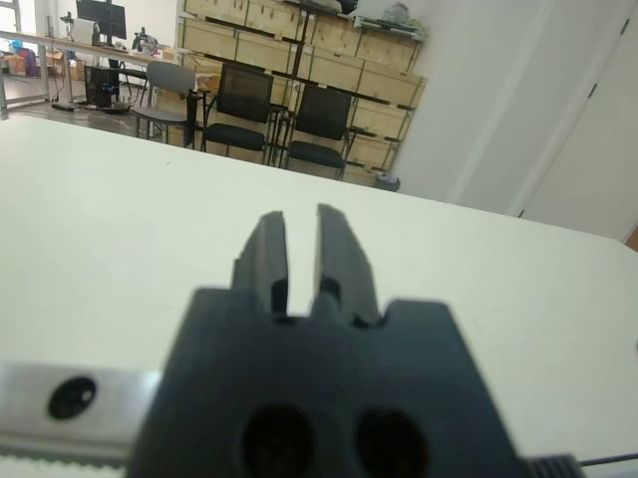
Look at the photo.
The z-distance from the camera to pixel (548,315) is 33.9 centimeters.
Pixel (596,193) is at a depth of 174.4 centimeters.
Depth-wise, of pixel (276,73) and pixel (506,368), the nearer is pixel (506,368).
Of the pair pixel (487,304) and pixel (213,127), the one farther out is pixel (213,127).
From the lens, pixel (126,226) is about 31.4 centimeters away.
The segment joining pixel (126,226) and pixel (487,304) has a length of 40.6 centimeters.
